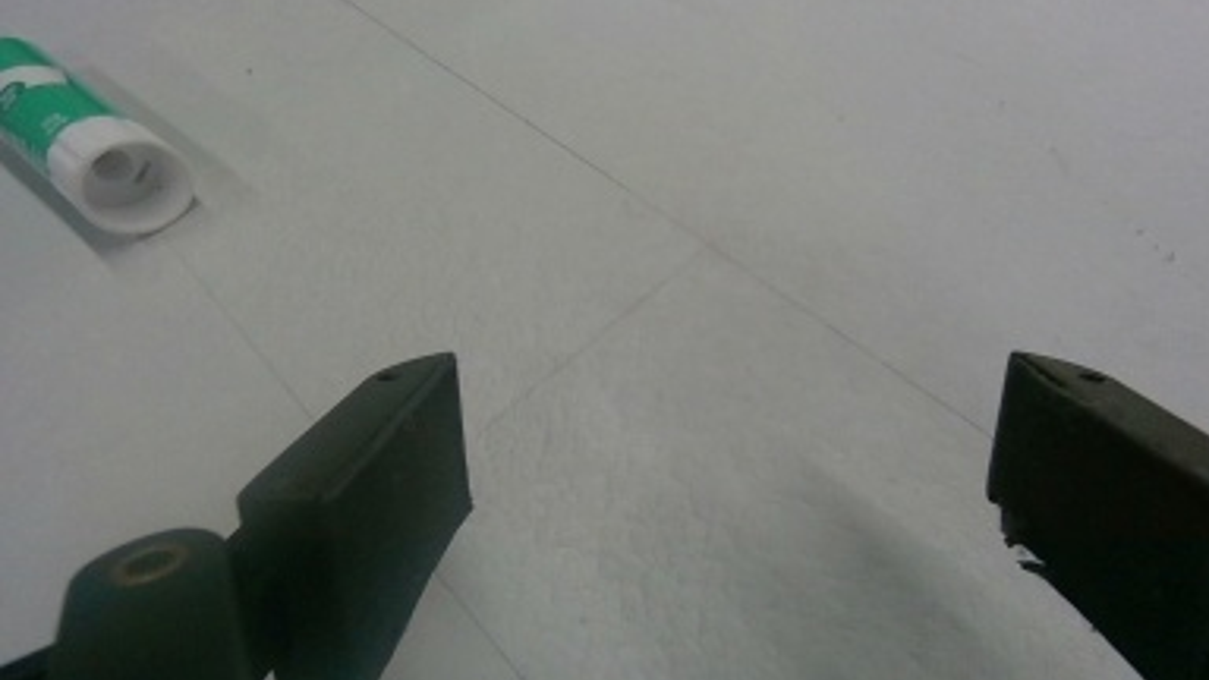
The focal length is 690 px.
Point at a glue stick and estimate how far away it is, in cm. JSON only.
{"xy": [86, 124], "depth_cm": 16.1}
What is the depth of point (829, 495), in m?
0.133
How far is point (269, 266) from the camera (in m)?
0.169
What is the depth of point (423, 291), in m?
0.163
